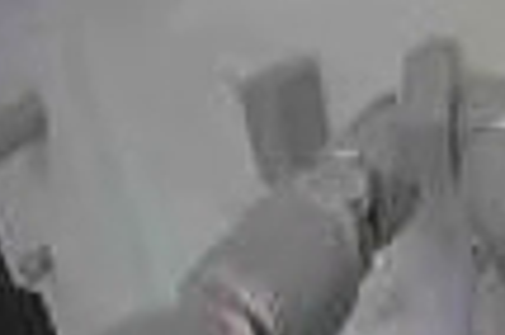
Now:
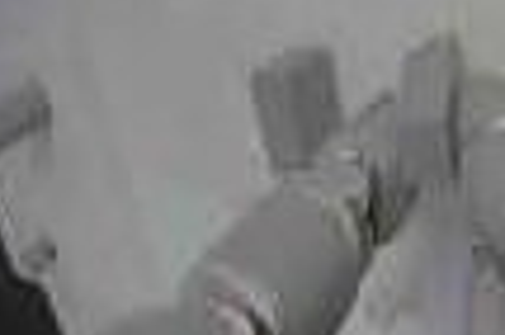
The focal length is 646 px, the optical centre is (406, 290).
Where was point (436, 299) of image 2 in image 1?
[428, 305]
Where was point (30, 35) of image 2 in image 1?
[29, 48]
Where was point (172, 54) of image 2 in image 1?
[166, 66]
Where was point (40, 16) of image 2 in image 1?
[38, 29]
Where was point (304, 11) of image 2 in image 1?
[292, 24]
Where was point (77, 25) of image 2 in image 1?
[74, 39]
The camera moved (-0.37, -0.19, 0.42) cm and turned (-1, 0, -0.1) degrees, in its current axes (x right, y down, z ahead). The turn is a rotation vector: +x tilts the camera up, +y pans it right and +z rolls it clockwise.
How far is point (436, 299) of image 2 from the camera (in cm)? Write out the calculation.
Match in image 1: (428, 305)
Lens distortion: small
Corrected for the turn = (428, 305) rotated by (1, 0, 0.1) degrees = (428, 294)
Disparity in x = 428 - 436 = -8 px, too small to triangulate
Depth ~ 17.4 cm
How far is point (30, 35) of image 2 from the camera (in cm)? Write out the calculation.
Match in image 1: (29, 48)
Lens distortion: too large to triangulate
Depth ~ 22.6 cm
